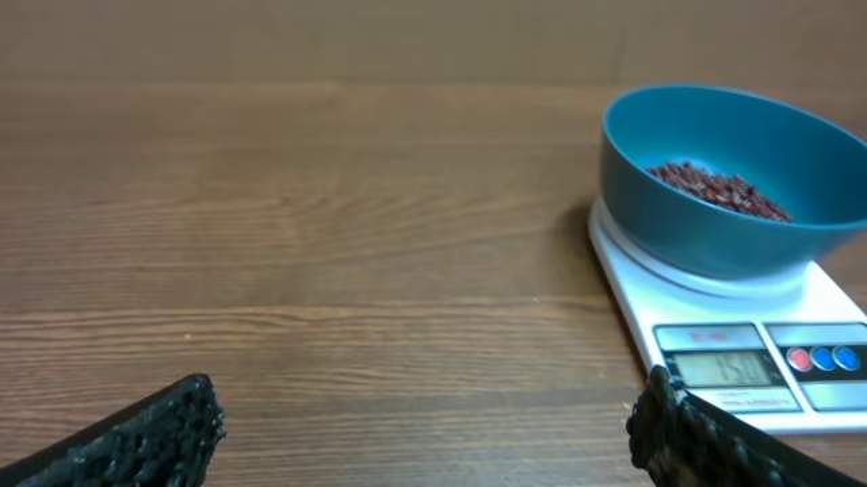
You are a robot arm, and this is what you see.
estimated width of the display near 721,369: 0.8 in
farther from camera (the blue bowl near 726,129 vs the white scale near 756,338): the blue bowl
